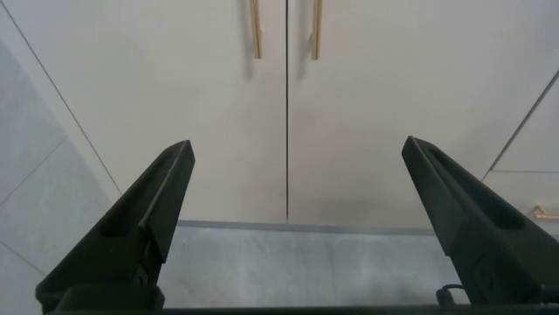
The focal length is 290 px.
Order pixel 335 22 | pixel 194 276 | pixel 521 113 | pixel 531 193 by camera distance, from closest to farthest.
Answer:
pixel 335 22
pixel 521 113
pixel 531 193
pixel 194 276

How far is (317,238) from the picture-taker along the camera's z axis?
75.9 centimetres

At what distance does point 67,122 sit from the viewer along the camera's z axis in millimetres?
510

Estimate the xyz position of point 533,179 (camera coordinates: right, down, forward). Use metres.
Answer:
(0.482, 0.036, 0.539)

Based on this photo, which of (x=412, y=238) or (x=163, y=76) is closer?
(x=163, y=76)

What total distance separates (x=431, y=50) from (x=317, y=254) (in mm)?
533

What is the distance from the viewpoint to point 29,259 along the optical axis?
18.91 inches

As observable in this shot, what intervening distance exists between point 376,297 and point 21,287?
0.695 m

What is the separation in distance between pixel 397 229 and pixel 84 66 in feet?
2.499

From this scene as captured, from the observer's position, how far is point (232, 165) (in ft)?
1.794

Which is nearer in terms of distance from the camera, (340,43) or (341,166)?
(340,43)

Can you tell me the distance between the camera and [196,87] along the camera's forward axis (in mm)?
439

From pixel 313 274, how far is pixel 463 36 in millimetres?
576

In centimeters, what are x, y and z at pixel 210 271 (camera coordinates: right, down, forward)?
(-17.4, 27.9, 71.8)

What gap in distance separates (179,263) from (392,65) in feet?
2.175

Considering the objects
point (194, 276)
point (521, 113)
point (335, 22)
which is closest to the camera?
point (335, 22)

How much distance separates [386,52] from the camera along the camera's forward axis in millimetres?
387

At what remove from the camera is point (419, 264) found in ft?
2.337

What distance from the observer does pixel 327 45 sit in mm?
384

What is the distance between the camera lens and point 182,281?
705 millimetres

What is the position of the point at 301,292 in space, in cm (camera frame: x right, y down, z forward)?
(5.4, 31.4, 68.0)

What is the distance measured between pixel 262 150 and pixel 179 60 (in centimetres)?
20.0

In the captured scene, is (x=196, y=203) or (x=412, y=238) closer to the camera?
(x=196, y=203)
